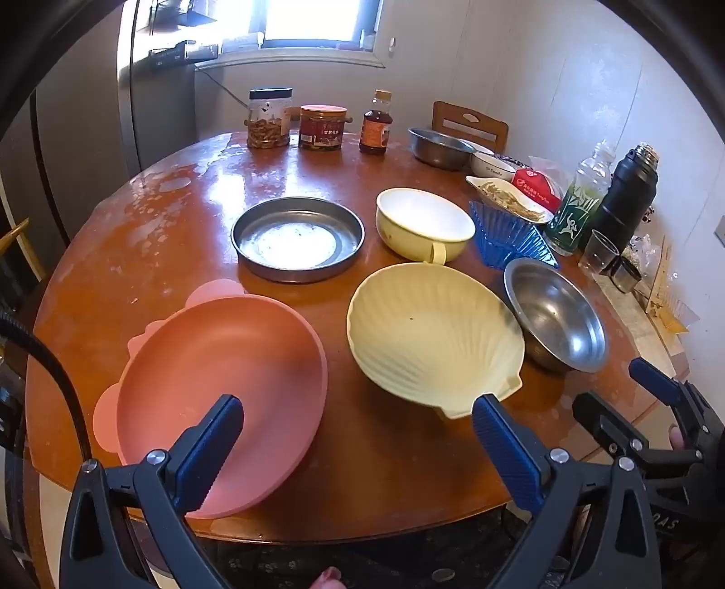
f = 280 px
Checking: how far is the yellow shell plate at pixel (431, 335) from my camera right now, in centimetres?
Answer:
About 22.7 centimetres.
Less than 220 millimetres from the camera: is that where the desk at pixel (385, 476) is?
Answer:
Yes.
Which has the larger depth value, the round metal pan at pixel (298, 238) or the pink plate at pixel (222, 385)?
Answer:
The round metal pan.
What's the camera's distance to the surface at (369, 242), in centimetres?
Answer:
About 30.8 centimetres.
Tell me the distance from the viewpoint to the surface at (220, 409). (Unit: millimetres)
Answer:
About 91 millimetres.
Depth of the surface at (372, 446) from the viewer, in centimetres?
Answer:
About 16.6 centimetres.
